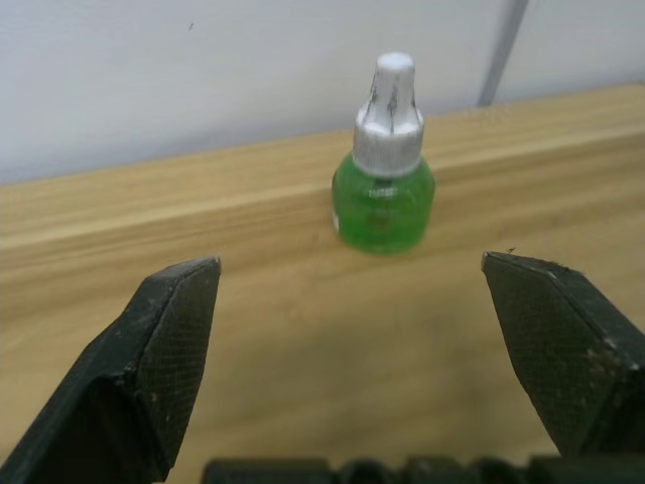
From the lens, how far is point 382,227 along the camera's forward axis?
163 millimetres

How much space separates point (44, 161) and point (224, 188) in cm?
11.5

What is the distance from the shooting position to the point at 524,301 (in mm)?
84

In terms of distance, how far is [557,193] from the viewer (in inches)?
7.69

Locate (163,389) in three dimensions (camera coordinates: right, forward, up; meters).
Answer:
(-0.026, 0.067, -0.025)

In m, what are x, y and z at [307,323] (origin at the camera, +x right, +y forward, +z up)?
(-0.004, 0.151, -0.031)

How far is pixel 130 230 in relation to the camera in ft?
0.630

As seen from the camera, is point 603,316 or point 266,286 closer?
point 603,316

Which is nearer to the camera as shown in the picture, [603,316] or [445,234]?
[603,316]

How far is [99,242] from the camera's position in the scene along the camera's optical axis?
0.616 feet

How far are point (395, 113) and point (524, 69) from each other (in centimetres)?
18.6

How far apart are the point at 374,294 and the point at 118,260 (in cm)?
11.5

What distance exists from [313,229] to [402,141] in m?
0.062

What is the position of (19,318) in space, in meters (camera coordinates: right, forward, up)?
(-0.122, 0.160, -0.031)

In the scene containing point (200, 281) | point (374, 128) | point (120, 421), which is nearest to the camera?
point (120, 421)

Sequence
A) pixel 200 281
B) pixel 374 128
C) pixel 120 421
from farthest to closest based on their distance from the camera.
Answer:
pixel 374 128 > pixel 200 281 > pixel 120 421

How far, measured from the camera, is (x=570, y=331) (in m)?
0.068

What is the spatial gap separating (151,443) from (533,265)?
0.266ft

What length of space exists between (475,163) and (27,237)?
23.2cm

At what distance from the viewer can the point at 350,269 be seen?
0.555 ft

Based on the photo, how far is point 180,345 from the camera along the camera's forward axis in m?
0.074

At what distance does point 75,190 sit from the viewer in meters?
0.216
